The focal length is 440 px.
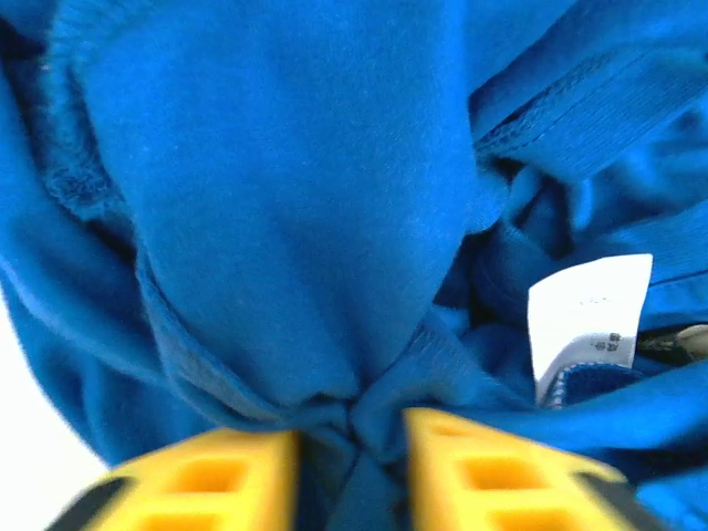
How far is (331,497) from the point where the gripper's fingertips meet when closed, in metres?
0.013

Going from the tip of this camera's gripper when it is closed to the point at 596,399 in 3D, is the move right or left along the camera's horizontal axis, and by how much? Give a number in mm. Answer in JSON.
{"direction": "right", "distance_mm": 50}

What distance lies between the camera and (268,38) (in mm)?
67

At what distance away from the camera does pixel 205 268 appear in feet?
0.236

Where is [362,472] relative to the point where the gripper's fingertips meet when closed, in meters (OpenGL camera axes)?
(0.002, -0.004, 0.011)

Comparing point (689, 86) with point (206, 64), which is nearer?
point (206, 64)

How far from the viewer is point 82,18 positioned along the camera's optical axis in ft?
0.218

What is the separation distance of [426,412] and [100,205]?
74 millimetres

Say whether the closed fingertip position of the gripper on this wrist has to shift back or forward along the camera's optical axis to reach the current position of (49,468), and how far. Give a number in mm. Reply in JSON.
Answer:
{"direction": "forward", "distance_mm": 20}

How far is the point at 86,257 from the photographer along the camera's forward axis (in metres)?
0.083

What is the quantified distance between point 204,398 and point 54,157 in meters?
0.051

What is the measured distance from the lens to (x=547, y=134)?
92 mm

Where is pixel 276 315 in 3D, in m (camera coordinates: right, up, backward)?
(-0.012, -0.008, -0.074)

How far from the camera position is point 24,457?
11.1 cm

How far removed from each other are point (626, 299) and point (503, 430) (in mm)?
40

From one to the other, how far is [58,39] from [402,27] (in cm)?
5.4

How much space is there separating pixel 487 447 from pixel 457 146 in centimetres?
5.0

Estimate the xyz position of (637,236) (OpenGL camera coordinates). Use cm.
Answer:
(6.3, 0.7, -9.4)

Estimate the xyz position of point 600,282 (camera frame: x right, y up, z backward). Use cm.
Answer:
(5.3, -0.3, -9.1)

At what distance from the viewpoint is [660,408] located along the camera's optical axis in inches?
3.39

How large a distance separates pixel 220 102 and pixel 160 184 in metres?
0.016

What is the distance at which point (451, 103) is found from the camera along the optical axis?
2.76 inches

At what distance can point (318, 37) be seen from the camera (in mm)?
66
